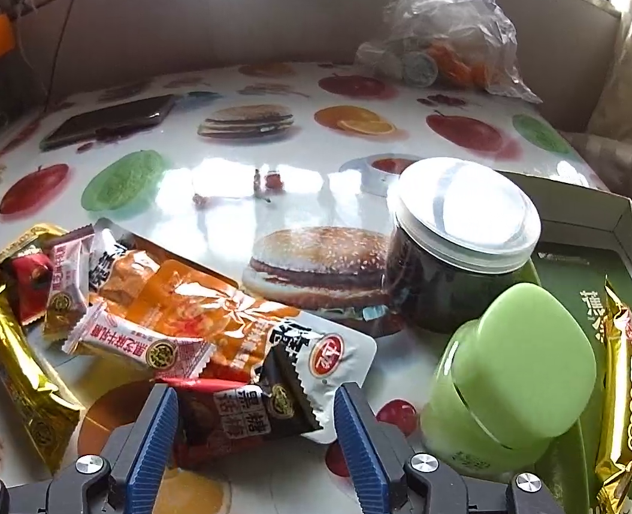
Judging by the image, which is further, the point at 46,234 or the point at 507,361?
the point at 46,234

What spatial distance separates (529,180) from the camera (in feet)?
0.704

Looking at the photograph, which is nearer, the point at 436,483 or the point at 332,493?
the point at 436,483

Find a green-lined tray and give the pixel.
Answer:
(625, 224)

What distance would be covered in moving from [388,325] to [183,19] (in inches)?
21.76

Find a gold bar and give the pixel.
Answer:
(619, 385)

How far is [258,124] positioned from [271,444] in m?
0.289

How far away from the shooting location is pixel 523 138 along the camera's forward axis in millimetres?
341

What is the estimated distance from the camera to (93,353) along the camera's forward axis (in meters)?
0.148

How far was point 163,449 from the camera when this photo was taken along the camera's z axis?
3.45 inches

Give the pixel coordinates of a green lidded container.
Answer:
(511, 374)

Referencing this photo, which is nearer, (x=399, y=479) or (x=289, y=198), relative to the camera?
(x=399, y=479)

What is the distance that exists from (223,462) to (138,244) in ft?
0.457

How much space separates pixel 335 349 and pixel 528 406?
0.091 metres

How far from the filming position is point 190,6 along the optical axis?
45.5cm

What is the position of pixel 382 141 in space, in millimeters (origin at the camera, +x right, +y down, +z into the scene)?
(61, -102, 312)

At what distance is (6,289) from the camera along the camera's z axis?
173mm

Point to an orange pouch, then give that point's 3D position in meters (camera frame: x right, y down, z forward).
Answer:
(194, 307), at (-0.059, 0.025, 0.172)

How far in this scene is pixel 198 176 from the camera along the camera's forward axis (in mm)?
271

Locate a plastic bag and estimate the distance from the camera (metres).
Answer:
(445,20), 0.359 metres

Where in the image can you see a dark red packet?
(229, 415)

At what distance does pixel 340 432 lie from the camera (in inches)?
4.23

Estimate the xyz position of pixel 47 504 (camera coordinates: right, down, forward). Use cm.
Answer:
(-5.4, 5.1, 4.8)
